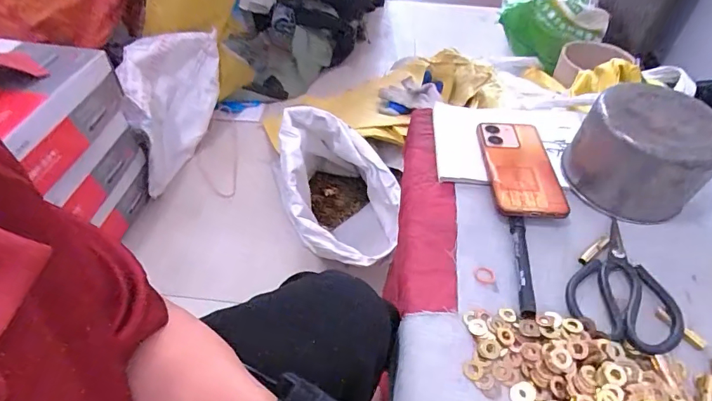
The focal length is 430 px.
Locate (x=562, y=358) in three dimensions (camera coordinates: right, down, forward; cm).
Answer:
(17.1, 13.0, 35.7)

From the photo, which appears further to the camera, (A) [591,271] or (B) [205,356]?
(A) [591,271]

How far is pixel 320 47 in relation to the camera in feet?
3.899

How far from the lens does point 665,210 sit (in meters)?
0.451

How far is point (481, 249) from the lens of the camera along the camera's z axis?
445 millimetres

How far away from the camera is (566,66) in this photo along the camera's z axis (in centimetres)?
125.0

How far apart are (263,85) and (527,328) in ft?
3.389

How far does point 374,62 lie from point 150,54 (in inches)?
27.64

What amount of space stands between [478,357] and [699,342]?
19.3 centimetres

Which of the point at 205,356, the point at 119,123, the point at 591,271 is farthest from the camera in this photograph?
the point at 119,123

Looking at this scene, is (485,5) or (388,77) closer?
(388,77)

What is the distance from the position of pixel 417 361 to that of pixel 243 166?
0.831m

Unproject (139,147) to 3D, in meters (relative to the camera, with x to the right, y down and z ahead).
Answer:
(-0.465, -0.114, 0.929)

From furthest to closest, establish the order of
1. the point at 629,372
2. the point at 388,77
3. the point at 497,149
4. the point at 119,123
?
the point at 388,77 > the point at 119,123 > the point at 497,149 > the point at 629,372

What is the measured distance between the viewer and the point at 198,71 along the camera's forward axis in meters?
1.015

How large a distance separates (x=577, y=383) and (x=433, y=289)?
13.8 centimetres

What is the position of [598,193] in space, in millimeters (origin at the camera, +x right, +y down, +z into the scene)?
(264, -8, 470)

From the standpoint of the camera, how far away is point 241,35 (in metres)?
1.334

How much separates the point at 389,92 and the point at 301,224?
459 millimetres

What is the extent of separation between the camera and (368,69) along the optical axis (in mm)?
1389

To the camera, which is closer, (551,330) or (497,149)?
(551,330)

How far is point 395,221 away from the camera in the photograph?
0.804 m

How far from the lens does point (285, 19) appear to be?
1.126 m
